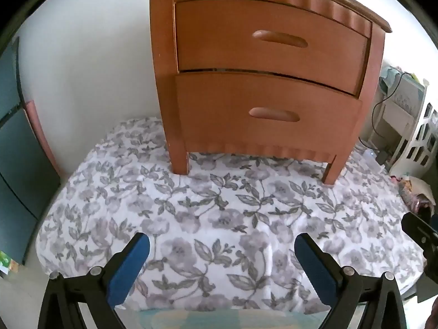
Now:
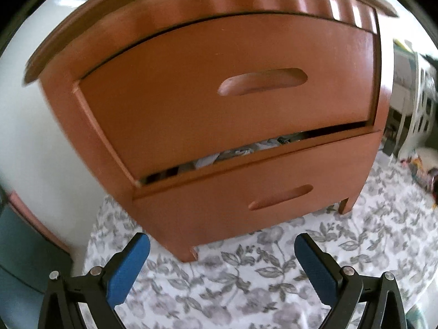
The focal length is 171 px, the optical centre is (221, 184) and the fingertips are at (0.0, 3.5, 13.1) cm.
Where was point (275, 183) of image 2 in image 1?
[273, 99]
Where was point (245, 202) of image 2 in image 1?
[248, 106]
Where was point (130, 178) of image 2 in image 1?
[176, 67]
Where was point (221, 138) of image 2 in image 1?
[245, 61]
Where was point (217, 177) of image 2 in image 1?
[235, 75]
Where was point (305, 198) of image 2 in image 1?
[293, 128]
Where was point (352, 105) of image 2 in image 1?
[341, 77]
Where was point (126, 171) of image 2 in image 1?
[177, 61]
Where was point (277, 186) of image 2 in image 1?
[274, 103]
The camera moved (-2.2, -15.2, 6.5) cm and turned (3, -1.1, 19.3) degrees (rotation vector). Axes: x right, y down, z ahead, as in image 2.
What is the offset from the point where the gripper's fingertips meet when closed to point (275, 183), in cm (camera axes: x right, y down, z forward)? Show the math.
Match in image 1: (273, 99)
Lens distortion: too large to triangulate
Depth ≈ 20.1 cm
Right of the camera ≈ 6.6 cm
Down from the camera ≈ -0.2 cm
Offset = (right, down, depth) − fingertips = (6.6, -0.2, 20.1) − (0.0, 3.5, 13.1) = (6.6, -3.7, 7.0) cm
Between the fingers? no
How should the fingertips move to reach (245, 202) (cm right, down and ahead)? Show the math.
Match in image 1: (248, 106)
Lens distortion: too large to triangulate
Depth ≈ 21.9 cm
Right of the camera ≈ 3.2 cm
Down from the camera ≈ 2.2 cm
Offset = (right, down, depth) − fingertips = (3.2, 2.2, 21.9) − (0.0, 3.5, 13.1) = (3.2, -1.3, 8.8) cm
Between the fingers? no
